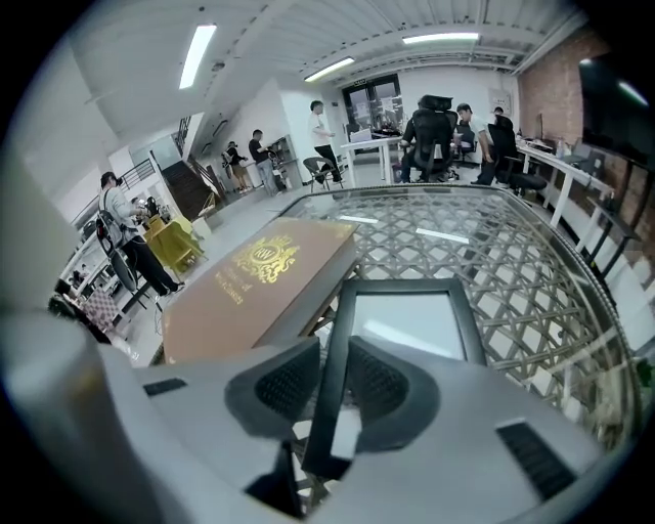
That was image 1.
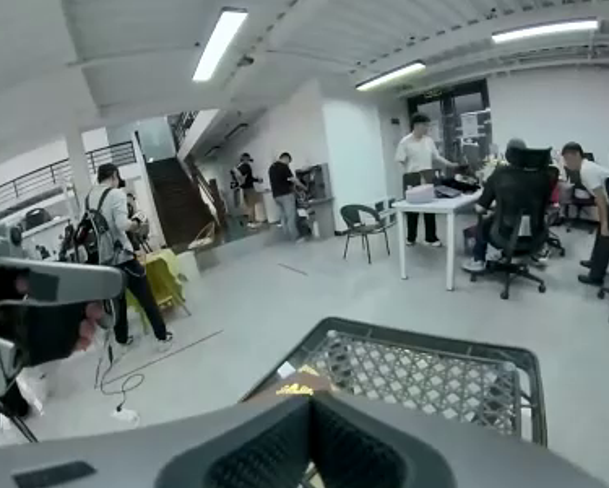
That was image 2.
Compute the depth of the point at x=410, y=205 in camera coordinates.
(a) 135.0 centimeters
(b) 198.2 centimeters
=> (b) 198.2 centimeters
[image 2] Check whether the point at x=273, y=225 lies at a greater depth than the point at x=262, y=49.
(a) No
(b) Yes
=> (b) Yes
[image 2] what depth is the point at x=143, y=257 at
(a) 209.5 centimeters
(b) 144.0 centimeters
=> (a) 209.5 centimeters
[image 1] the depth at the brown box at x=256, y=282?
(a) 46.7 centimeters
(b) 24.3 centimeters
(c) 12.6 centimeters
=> (c) 12.6 centimeters
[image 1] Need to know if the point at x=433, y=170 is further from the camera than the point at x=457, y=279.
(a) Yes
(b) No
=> (a) Yes
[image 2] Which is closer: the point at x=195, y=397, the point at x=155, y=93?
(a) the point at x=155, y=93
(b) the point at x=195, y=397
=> (b) the point at x=195, y=397
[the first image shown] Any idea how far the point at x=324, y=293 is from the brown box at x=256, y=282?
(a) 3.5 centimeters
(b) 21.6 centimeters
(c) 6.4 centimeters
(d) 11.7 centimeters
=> (c) 6.4 centimeters
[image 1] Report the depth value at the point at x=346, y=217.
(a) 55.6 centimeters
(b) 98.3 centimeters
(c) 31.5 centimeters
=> (c) 31.5 centimeters
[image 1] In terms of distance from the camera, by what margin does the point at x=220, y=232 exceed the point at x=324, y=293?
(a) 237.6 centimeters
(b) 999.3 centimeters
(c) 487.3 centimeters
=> (a) 237.6 centimeters
